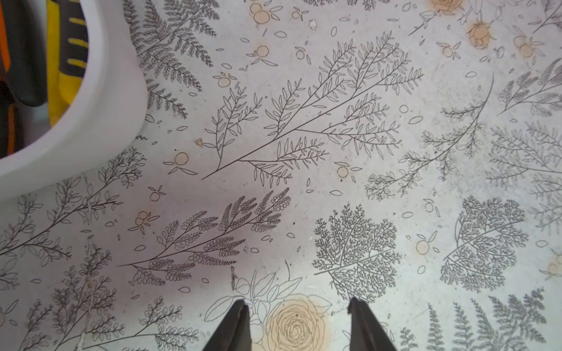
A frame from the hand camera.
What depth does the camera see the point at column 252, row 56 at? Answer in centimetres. 16.9
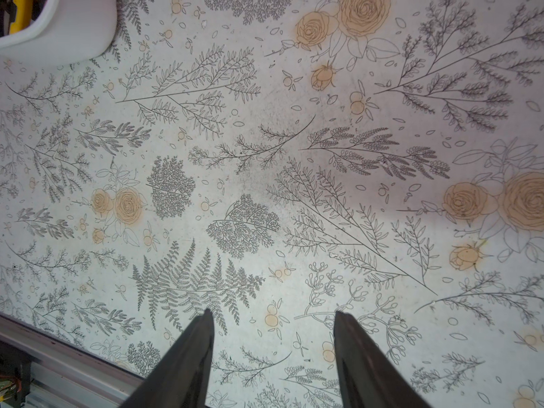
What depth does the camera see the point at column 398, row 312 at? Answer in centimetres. 19.1
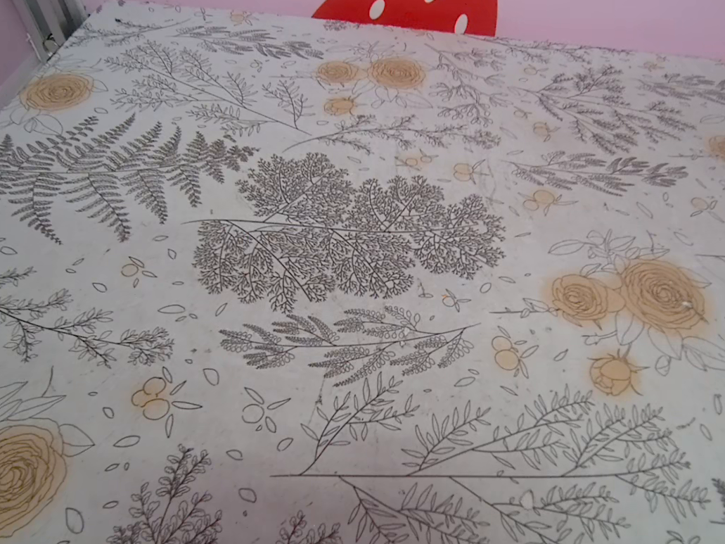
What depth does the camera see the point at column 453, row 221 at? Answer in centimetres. 24.2
